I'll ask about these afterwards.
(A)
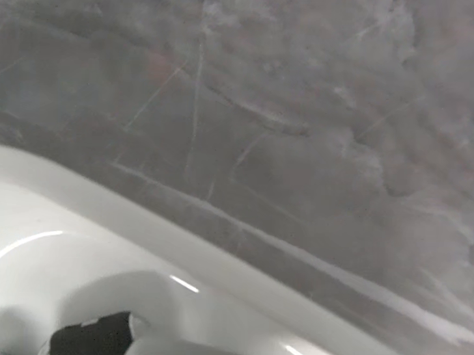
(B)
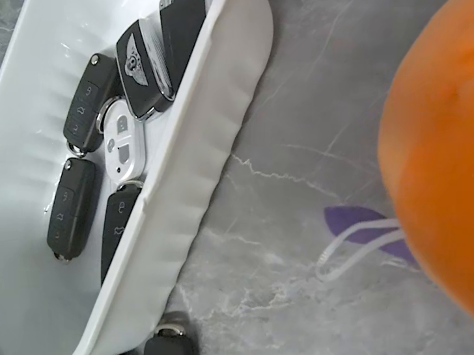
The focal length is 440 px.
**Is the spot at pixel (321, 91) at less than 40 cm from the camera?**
yes

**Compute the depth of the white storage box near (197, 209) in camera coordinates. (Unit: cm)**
approximately 23.9 cm

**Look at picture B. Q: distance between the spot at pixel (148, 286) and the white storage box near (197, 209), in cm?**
approximately 4.6 cm

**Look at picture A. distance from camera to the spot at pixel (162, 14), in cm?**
approximately 14.3 cm

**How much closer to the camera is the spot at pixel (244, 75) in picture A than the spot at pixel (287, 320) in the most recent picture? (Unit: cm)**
7.1 cm

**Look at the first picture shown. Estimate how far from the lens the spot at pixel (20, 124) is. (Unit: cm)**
approximately 13.7 cm

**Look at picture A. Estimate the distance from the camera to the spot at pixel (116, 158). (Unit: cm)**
approximately 13.9 cm

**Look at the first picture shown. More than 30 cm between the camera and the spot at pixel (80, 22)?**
no

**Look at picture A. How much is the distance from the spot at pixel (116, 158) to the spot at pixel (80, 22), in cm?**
approximately 4.3 cm

